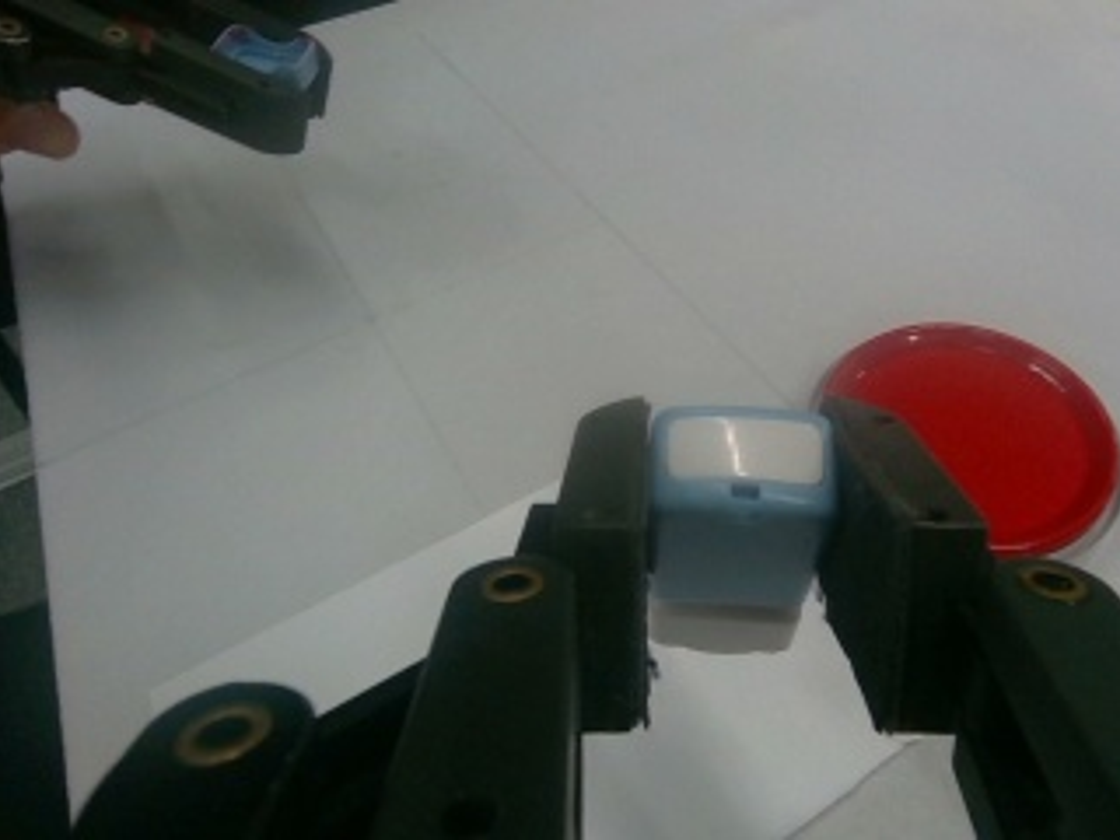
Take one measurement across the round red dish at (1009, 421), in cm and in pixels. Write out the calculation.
Real span ≈ 7.4 cm
Edge pixels: (895, 330), (1097, 524)
Span in the image = √((1097 − 895)² + (524 − 330)²) = 280 px
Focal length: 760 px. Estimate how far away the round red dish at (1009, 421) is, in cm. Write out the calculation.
Depth = focal length × real span / span in the image = 760 × 7.4 / 280 = 20.1 cm
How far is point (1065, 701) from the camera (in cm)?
5.5
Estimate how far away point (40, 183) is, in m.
0.326
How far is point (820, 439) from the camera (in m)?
0.093
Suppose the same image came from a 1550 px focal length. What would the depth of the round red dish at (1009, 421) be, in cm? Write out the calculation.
Depth = focal length × real span / span in the image = 1550 × 7.4 / 280 = 41.0 cm
